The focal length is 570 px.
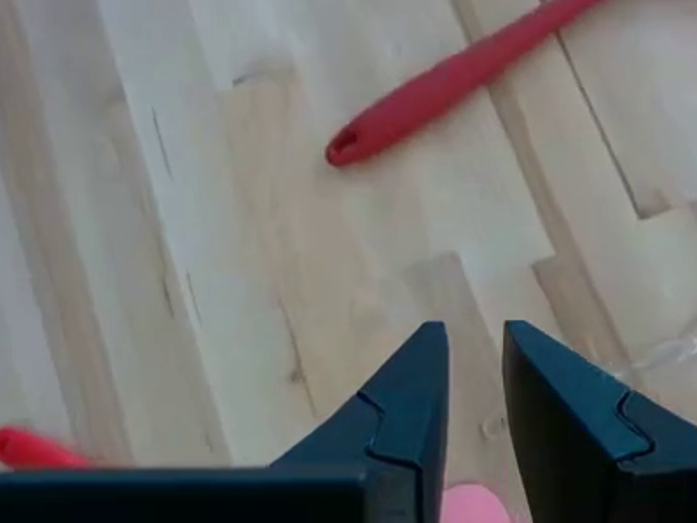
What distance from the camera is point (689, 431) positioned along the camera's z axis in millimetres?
61

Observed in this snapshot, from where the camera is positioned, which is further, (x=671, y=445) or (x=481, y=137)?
(x=481, y=137)

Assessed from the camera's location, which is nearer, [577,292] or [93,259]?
[577,292]

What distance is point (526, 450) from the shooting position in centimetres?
9.0

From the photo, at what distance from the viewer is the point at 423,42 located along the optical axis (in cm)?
28.9

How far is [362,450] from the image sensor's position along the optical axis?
2.43 inches

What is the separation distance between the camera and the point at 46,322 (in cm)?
30.4

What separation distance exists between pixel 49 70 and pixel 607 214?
0.984 feet

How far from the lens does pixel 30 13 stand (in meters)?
0.335

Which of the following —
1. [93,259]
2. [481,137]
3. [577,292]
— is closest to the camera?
[577,292]

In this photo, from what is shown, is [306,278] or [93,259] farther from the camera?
[93,259]

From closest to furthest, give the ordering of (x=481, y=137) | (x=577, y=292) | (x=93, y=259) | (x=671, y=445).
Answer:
(x=671, y=445)
(x=577, y=292)
(x=481, y=137)
(x=93, y=259)

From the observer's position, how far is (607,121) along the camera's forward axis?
265 mm

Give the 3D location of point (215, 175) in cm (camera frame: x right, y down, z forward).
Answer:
(-6.5, -4.3, 29.9)

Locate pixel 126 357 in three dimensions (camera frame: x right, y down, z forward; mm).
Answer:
(-105, 46, 293)

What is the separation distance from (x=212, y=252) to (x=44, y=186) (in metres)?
0.098

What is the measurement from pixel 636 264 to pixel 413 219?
0.109 m

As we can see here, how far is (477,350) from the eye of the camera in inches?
10.26

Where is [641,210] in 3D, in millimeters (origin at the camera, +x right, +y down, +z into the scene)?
(140, -24, 255)

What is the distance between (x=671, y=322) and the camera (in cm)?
24.5

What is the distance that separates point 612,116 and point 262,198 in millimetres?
178

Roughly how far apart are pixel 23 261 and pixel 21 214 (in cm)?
2.5
